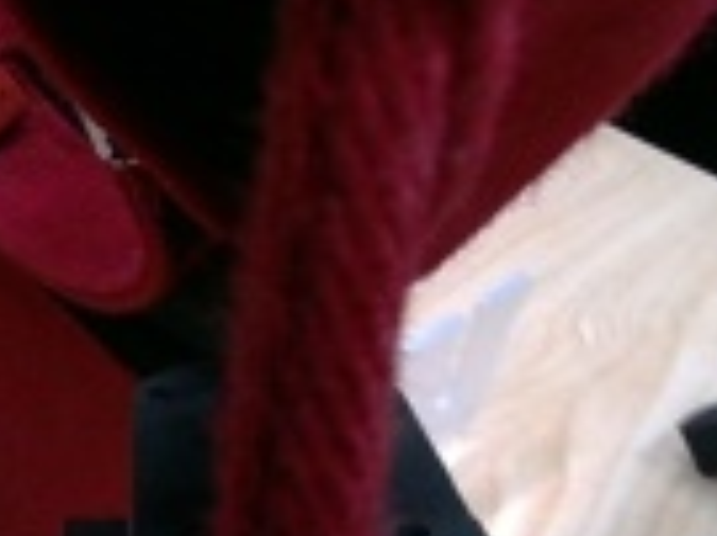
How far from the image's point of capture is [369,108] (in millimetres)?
58

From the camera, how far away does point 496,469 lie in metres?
0.486

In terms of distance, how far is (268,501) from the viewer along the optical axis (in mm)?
62

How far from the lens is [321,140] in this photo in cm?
5.9

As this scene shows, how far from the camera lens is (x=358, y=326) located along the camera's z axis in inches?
2.39

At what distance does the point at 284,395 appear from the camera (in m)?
0.061
